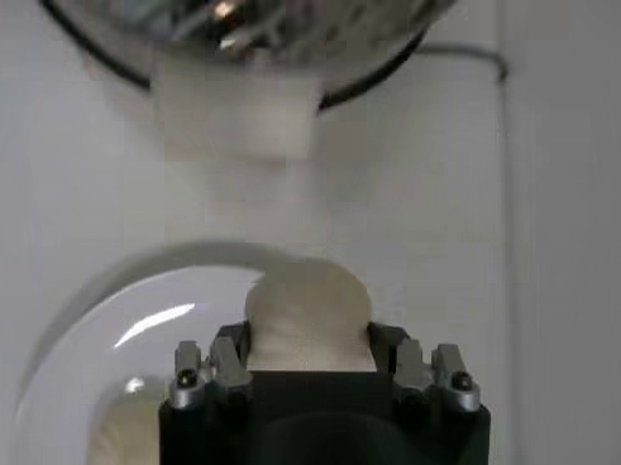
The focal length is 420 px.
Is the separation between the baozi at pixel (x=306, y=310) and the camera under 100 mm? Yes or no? No
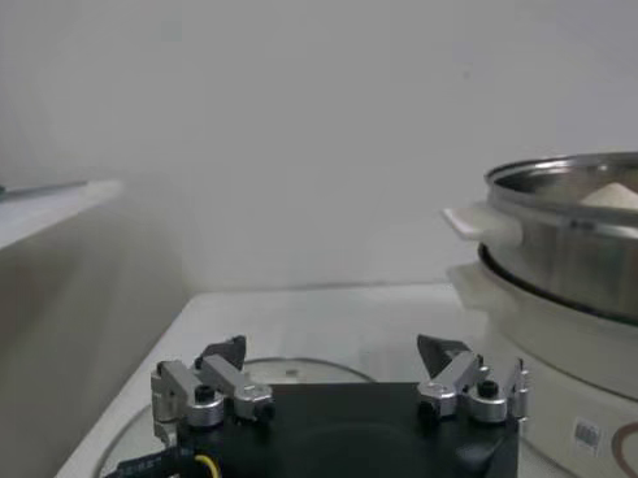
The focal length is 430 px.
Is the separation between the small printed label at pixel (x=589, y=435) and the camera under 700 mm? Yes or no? Yes
